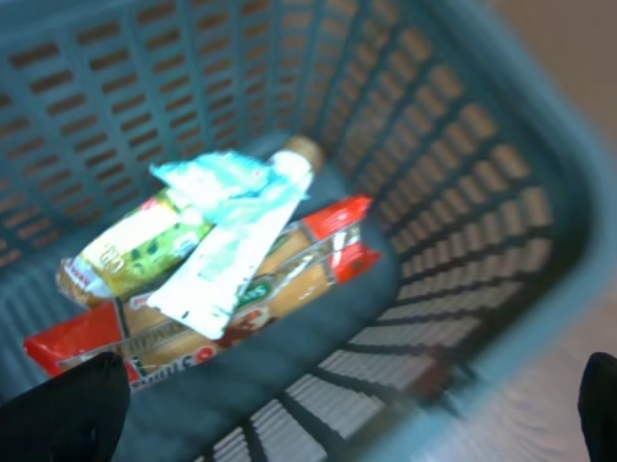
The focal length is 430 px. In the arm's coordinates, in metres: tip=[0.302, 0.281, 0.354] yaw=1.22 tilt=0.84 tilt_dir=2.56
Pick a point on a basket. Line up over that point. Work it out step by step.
Basket: pixel (94, 80)
Going straight down, the gripper lands at: (257, 380)
Offset right in the image ≈ -0.127 m
Offset up in the image ≈ 0.179 m
Image right, in the arm's axes = (cos(yaw), sin(yaw)) = (cos(1.22), sin(1.22)) = (0.344, 0.939)
Image up, in the arm's axes = (-sin(yaw), cos(yaw)) = (-0.939, 0.344)
Move = offset right × image right + offset up × image up = -0.127 × (0.344, 0.939) + 0.179 × (-0.939, 0.344) = (-0.212, -0.058) m
New position = tip + move = (0.302, 0.281) + (-0.212, -0.058) = (0.090, 0.223) m
Length of the move = √((-0.212)² + (-0.058)²) = 0.220 m
Lined up already (within 0.02 m)? 0.220 ≥ 0.02, so no
